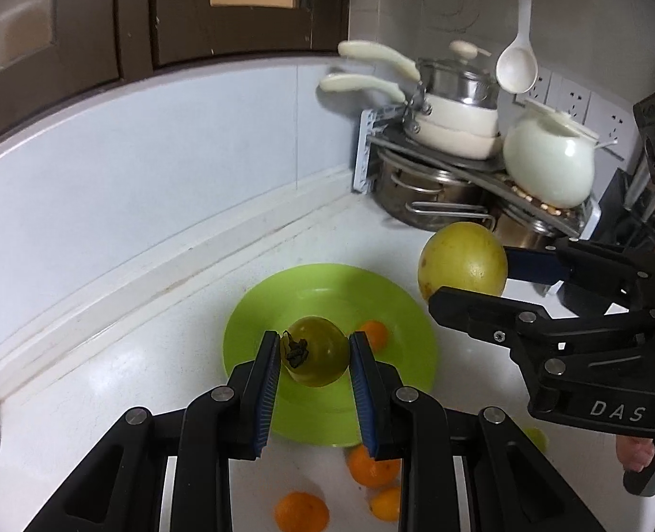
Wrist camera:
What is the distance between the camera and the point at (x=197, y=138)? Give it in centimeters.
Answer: 28.6
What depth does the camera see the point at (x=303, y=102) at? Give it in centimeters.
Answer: 36.9
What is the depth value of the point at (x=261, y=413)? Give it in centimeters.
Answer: 7.4
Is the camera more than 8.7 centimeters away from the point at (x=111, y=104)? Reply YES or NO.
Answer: YES
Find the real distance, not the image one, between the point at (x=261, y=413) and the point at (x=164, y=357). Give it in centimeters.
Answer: 25.9
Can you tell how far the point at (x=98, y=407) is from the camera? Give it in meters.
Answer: 0.210
